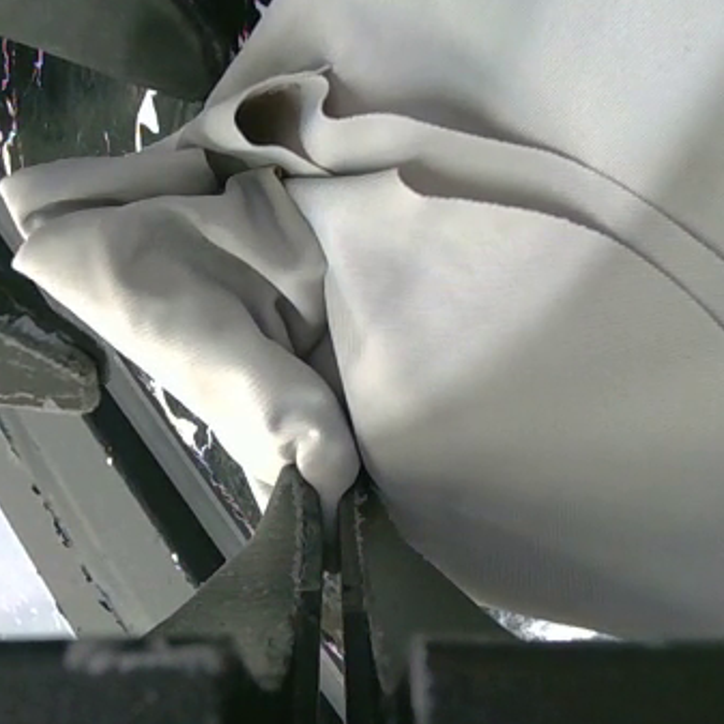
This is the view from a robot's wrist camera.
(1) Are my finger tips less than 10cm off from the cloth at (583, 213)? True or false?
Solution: True.
